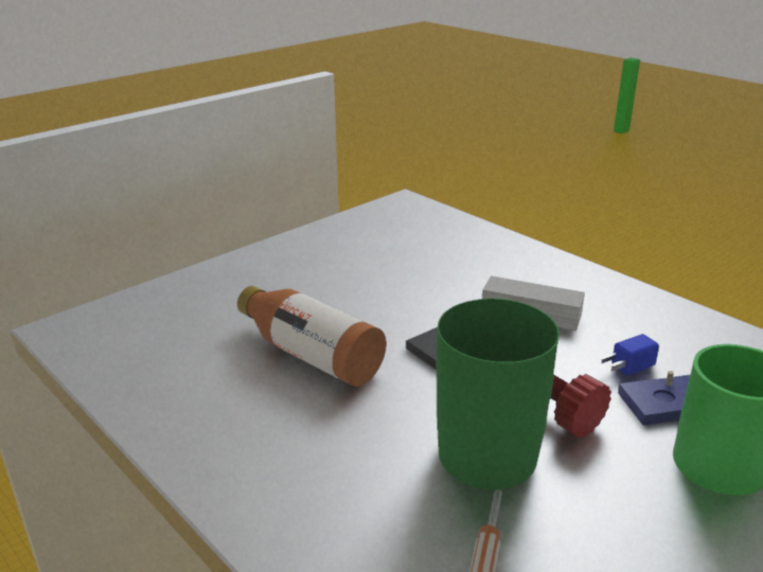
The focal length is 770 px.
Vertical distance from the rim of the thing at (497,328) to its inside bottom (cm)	11.0 centimeters
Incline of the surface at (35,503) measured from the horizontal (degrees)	90 deg
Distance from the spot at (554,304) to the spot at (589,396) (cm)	16.9 centimeters
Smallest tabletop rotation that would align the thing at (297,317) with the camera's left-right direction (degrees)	40 deg
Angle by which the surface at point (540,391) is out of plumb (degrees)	1 deg
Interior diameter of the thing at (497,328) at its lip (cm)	8.4 centimeters
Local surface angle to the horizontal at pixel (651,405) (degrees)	1 deg
